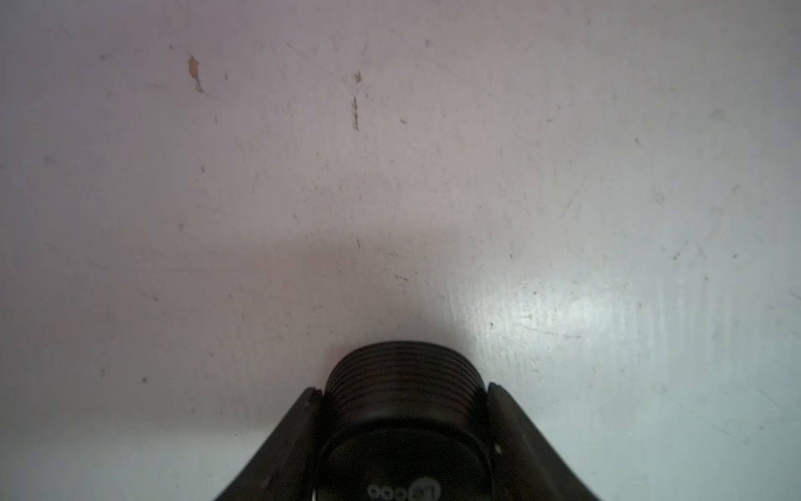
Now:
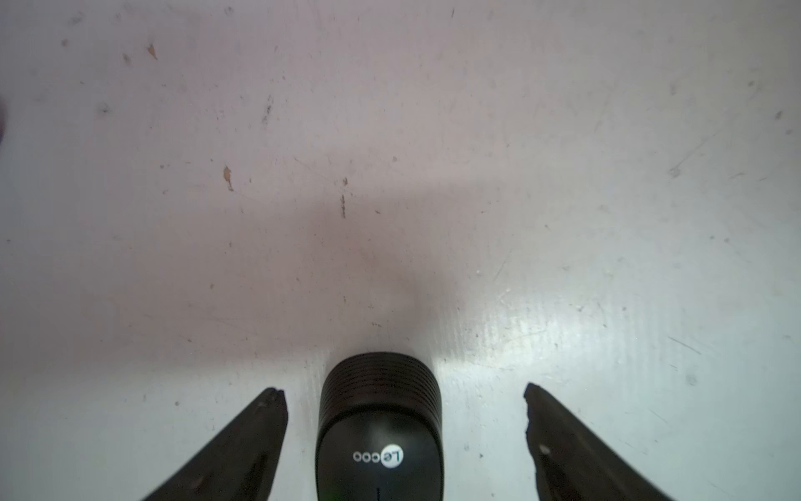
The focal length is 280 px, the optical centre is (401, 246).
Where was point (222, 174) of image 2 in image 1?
[187, 67]
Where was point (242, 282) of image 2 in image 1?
[221, 221]
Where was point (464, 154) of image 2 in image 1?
[527, 34]
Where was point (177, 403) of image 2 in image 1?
[146, 378]
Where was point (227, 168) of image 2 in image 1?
[193, 59]
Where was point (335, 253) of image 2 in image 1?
[345, 181]
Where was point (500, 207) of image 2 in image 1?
[576, 113]
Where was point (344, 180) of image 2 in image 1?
[357, 76]
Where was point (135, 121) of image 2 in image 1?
out of view
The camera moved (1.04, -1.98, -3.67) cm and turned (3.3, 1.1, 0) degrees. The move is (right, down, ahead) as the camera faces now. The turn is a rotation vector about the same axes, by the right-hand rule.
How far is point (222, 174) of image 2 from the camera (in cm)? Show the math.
Match in image 1: (187, 67)
Lens distortion: small, but non-square pixels can throw off triangulation
Depth ≈ 13.6 cm
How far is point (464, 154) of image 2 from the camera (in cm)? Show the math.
Match in image 1: (527, 34)
Lens distortion: small, but non-square pixels can throw off triangulation
Depth ≈ 13.6 cm
